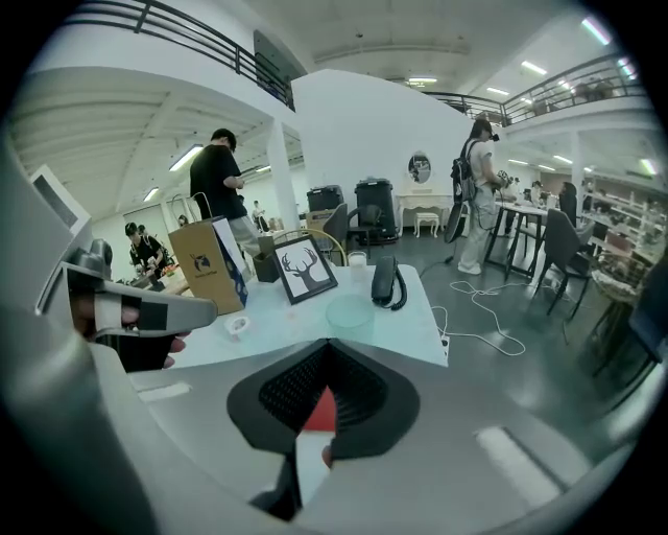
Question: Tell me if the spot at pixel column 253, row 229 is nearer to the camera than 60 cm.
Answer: no

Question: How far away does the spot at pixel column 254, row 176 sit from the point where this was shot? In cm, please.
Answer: ~298.1 cm

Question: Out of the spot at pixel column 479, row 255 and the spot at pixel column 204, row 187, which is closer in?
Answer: the spot at pixel column 204, row 187

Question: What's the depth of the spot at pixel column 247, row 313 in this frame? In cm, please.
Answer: ~30.2 cm

